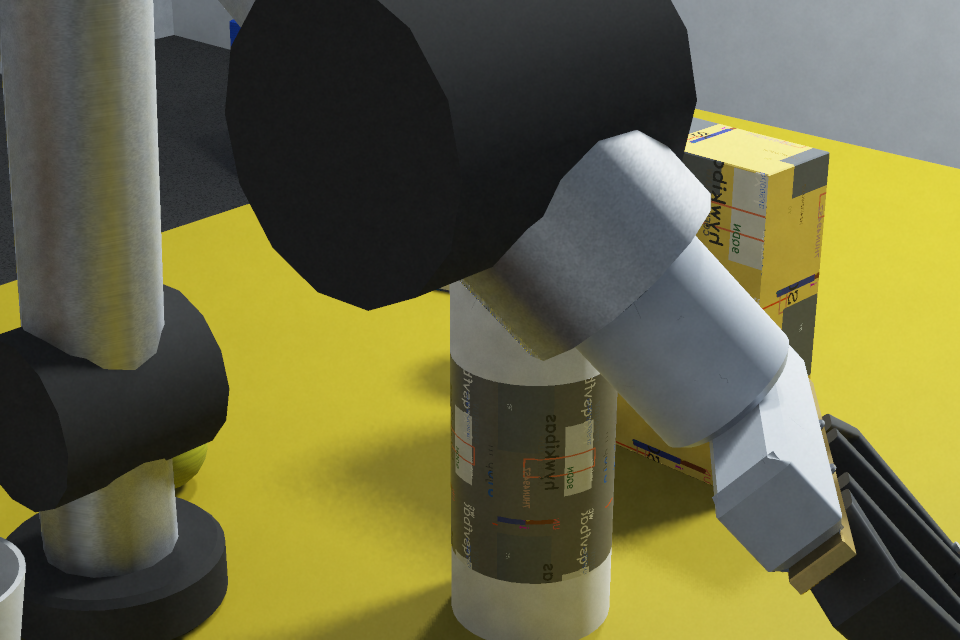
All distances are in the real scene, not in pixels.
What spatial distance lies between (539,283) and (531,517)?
41.0 cm

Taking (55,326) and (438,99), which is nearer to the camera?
(438,99)

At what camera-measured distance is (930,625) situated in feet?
1.621

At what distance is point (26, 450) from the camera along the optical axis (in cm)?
87.1

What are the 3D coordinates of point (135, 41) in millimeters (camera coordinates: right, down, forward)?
(-163, -132, 805)

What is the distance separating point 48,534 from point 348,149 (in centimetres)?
51.4

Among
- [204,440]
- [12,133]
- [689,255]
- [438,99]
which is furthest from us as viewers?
[204,440]

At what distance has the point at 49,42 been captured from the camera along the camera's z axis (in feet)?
2.579

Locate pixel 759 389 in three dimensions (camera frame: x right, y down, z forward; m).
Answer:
(0.083, 0.021, 0.504)

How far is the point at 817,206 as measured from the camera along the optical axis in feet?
3.353

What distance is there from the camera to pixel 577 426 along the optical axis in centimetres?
86.5

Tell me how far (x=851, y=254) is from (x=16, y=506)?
74.1 centimetres

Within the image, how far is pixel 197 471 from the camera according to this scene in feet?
3.492

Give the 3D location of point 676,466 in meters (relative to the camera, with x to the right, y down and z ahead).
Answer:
(0.126, 0.094, 1.092)

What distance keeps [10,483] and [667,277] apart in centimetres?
50.7

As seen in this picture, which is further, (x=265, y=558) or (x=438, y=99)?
(x=265, y=558)

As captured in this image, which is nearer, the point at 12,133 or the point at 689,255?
the point at 689,255

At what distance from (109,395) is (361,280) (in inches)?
16.19

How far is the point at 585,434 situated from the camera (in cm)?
87.0

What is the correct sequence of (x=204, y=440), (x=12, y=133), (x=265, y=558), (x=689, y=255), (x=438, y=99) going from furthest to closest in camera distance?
(x=265, y=558) > (x=204, y=440) > (x=12, y=133) > (x=689, y=255) > (x=438, y=99)

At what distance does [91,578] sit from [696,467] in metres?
0.387

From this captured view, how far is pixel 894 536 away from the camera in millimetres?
515

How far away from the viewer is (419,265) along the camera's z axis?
1.514 ft
